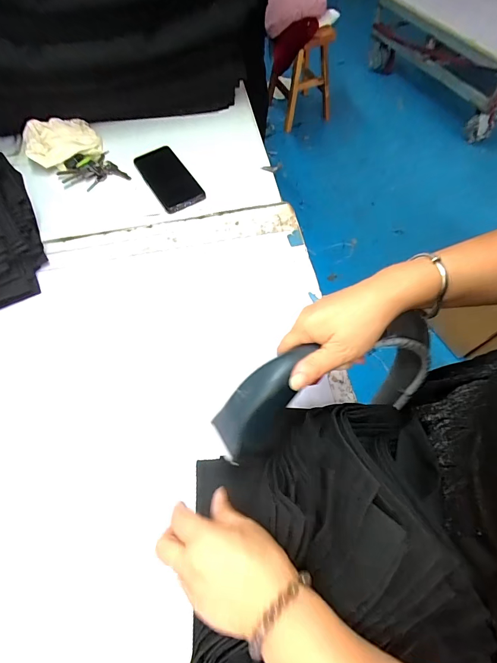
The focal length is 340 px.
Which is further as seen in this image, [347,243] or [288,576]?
[347,243]

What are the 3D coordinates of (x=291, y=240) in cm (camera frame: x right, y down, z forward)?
(7.0, -14.9, 55.1)

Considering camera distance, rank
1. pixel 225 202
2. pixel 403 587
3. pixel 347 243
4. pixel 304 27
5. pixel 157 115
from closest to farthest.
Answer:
pixel 403 587 → pixel 157 115 → pixel 225 202 → pixel 347 243 → pixel 304 27

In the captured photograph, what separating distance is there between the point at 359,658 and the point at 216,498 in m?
0.17

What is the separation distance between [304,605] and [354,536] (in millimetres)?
65

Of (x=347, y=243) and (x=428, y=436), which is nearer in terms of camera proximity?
(x=428, y=436)

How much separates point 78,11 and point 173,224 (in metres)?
0.38

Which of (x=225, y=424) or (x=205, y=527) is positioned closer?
(x=205, y=527)

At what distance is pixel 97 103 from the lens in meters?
0.67

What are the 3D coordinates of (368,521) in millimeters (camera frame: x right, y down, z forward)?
(98, 154, 272)

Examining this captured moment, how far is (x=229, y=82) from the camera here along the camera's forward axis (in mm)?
679

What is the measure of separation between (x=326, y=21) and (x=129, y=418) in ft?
8.17

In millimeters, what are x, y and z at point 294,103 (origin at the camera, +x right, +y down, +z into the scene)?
(302, -1491, 2200)

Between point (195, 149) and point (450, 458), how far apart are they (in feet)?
2.60

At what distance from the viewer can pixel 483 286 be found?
0.30 meters

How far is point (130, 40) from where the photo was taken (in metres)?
0.58

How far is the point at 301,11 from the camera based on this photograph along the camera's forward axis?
184.8 cm

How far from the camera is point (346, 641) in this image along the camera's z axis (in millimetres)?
234

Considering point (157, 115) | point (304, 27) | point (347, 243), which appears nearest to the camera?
point (157, 115)

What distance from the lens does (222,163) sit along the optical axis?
2.651 feet

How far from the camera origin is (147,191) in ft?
2.00

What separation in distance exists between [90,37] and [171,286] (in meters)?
0.47

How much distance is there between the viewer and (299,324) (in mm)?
330
